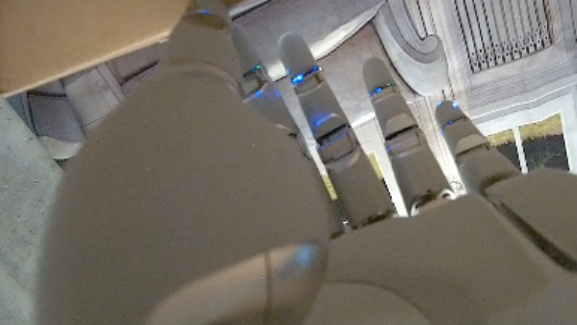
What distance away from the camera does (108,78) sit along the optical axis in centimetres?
74.3

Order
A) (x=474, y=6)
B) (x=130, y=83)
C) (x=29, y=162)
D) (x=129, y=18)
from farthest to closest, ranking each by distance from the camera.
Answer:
(x=29, y=162) → (x=130, y=83) → (x=474, y=6) → (x=129, y=18)

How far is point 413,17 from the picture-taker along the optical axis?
539mm

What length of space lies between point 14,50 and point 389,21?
1.729 ft

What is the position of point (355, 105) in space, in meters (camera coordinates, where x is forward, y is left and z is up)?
(0.639, -0.134, 0.104)

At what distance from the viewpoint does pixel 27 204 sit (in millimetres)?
845

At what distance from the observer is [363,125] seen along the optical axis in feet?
2.14

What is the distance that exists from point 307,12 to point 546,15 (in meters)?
0.40

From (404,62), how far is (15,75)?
1.811ft

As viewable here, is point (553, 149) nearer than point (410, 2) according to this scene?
No

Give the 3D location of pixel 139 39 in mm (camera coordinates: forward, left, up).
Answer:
(148, 62, 49)

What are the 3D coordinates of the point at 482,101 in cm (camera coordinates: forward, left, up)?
(57.3, -36.3, 10.4)

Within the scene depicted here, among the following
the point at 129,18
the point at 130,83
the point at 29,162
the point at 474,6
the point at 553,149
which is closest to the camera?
the point at 129,18

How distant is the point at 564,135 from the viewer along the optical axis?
0.56 metres

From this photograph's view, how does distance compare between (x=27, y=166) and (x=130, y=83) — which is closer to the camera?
(x=130, y=83)

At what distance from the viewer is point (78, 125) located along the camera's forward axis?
2.639 ft

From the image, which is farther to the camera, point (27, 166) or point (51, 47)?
point (27, 166)

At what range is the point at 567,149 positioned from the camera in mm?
570

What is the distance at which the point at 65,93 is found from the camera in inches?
30.76

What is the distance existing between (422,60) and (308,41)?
0.692 ft

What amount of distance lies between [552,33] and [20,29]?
670mm

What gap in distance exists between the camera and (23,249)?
825 mm

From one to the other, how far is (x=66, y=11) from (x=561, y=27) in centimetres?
66.2
